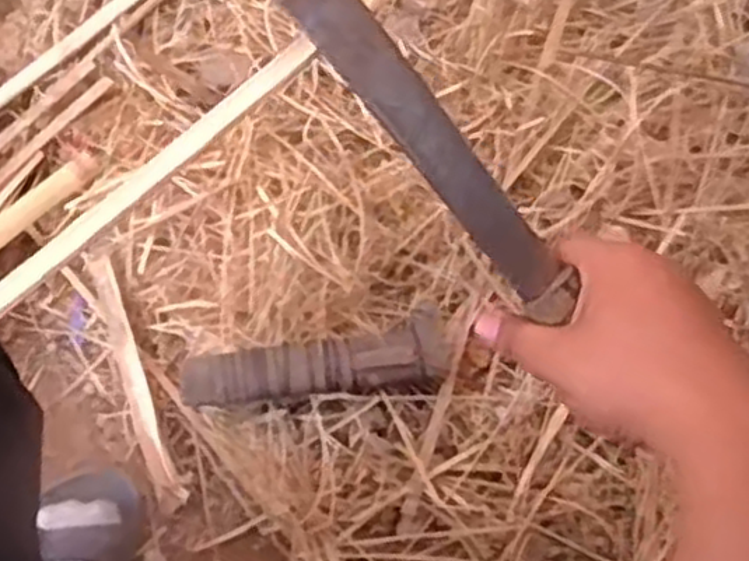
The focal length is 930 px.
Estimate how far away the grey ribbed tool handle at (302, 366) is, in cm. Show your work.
Endpoints: (181, 372), (455, 349)
True size: about 24.6 cm
Size in the image = sqrt((455 - 181)^2 + (372 - 349)^2) = 275 px
Distance from the camera = focal length * true size / size in the image = 930 * 24.6 / 275 = 83.2 cm
